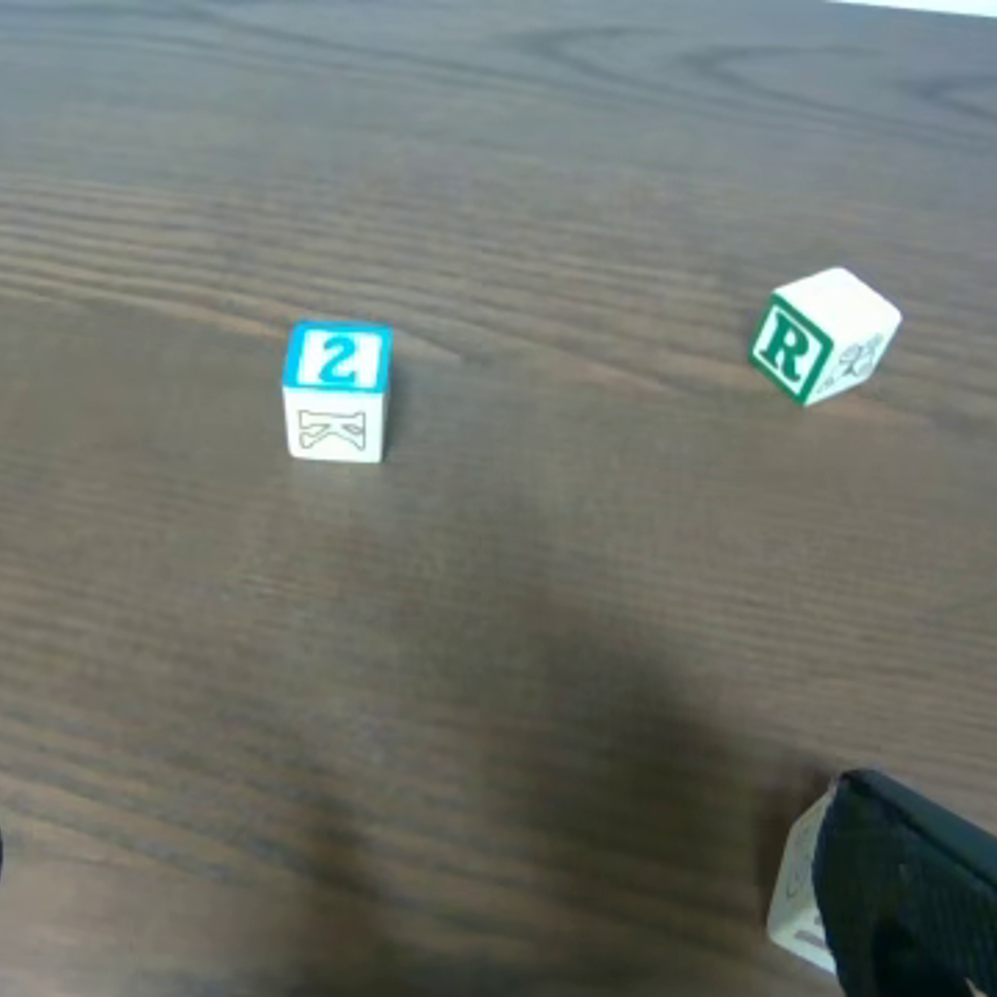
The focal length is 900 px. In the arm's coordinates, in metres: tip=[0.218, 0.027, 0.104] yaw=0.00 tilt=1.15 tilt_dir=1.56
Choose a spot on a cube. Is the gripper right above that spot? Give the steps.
Cube: at (796, 923)
Spot straight below the gripper: below the picture
Gap right in the picture ≈ 0.089 m
Gap up in the picture ≈ 0.018 m
Picture right, in the arm's axes = (cos(yaw), sin(yaw)) = (cos(0.00), sin(0.00)) = (1.000, 0.000)
Picture up, in the arm's axes = (-sin(yaw), cos(yaw)) = (0.000, 1.000)
Move = gap right × picture right + gap up × picture up = 0.089 × (1.000, 0.000) + 0.018 × (0.000, 1.000) = (0.089, 0.018) m
New position = tip + move = (0.218, 0.027) + (0.089, 0.018) = (0.307, 0.045) m
Length of the move = √(0.089² + 0.018²) = 0.091 m
Lined up (within 0.02 m)? 0.091 ≥ 0.02, so no
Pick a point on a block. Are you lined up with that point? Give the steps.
Block: at (826, 330)
Spot straight below the gripper: below the picture
Gap right in the picture ≈ 0.137 m
Gap up in the picture ≈ 0.187 m
Picture right, in the arm's axes = (cos(yaw), sin(yaw)) = (cos(0.00), sin(0.00)) = (1.000, 0.000)
Picture up, in the arm's axes = (-sin(yaw), cos(yaw)) = (0.000, 1.000)
Move = gap right × picture right + gap up × picture up = 0.137 × (1.000, 0.000) + 0.187 × (0.000, 1.000) = (0.137, 0.187) m
New position = tip + move = (0.218, 0.027) + (0.137, 0.187) = (0.355, 0.214) m
Length of the move = √(0.137² + 0.187²) = 0.232 m
Lined up (within 0.02 m)? 0.232 ≥ 0.02, so no
